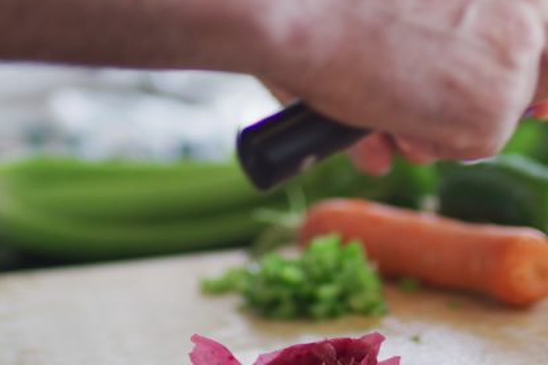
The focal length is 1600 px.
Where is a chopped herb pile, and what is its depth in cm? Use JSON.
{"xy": [308, 282], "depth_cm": 86.9}
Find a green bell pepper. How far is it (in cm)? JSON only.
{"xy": [535, 204], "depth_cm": 92.6}
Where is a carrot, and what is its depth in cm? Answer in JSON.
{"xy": [444, 250], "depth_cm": 91.2}
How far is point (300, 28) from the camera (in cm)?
57.5
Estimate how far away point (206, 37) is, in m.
0.569
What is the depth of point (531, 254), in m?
0.871
